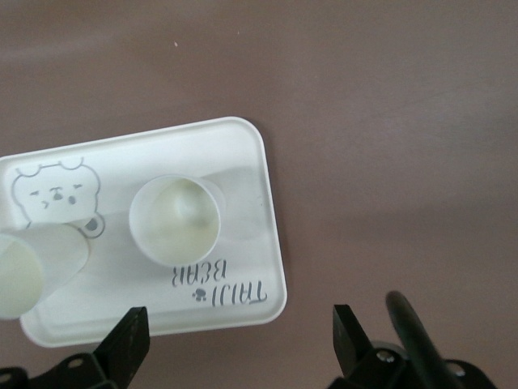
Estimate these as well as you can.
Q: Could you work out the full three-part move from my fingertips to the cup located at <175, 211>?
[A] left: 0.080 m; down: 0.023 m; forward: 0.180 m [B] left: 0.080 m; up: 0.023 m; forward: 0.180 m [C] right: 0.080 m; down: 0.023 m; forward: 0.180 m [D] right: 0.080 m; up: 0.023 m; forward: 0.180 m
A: [B]
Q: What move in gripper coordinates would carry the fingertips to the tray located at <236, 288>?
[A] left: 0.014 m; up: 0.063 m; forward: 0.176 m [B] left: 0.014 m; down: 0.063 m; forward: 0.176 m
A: [B]
